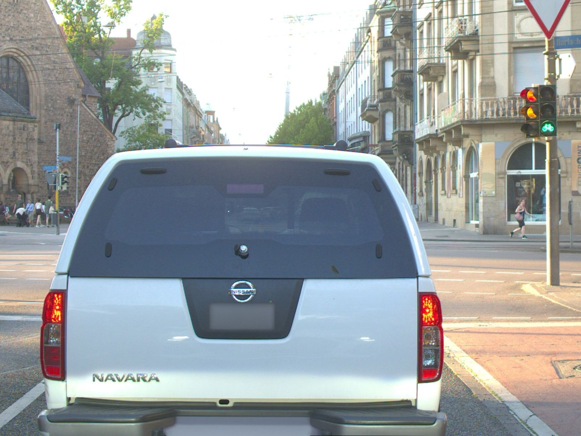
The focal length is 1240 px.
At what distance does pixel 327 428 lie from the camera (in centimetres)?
524

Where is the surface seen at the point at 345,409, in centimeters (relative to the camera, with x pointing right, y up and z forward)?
(23, -81, 527)

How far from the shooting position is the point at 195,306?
5278mm

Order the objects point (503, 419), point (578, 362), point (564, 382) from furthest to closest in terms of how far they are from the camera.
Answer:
point (578, 362), point (564, 382), point (503, 419)

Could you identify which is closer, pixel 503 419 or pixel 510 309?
pixel 503 419

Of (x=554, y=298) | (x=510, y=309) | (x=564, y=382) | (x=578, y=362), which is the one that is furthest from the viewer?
(x=554, y=298)

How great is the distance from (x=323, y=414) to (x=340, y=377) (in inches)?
8.5

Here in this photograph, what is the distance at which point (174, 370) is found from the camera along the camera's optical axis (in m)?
5.26

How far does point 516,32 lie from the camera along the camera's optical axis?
50792mm

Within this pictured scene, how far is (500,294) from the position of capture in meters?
19.0

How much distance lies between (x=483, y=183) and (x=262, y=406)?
51.3 meters

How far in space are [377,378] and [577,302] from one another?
1238 cm

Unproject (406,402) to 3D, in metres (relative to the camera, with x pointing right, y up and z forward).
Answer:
(0.49, -0.77, 5.25)

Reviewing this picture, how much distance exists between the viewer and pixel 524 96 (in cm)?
5036

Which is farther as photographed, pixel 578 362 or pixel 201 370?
pixel 578 362

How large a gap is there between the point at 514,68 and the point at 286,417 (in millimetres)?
46992

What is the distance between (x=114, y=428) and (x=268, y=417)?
65 cm

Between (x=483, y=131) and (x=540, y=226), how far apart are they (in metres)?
4.51

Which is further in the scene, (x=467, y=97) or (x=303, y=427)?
(x=467, y=97)

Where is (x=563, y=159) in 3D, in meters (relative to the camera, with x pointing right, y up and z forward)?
(13.53, 2.87, 61.59)

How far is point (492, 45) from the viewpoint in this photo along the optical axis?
51509 millimetres

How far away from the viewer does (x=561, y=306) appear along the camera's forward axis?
1668cm

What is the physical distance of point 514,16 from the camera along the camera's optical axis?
167 ft
